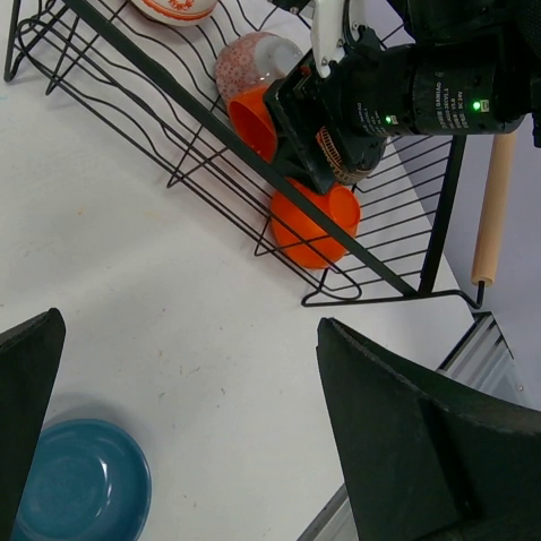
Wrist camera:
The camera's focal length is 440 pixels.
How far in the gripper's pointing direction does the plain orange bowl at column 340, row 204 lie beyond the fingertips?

280 mm

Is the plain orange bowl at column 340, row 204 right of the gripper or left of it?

right

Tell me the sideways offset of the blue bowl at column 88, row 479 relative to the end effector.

left 91 mm

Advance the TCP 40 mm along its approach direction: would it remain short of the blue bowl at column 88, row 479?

no

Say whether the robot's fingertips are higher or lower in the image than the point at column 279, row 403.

higher

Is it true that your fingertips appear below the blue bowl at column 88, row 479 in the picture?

no

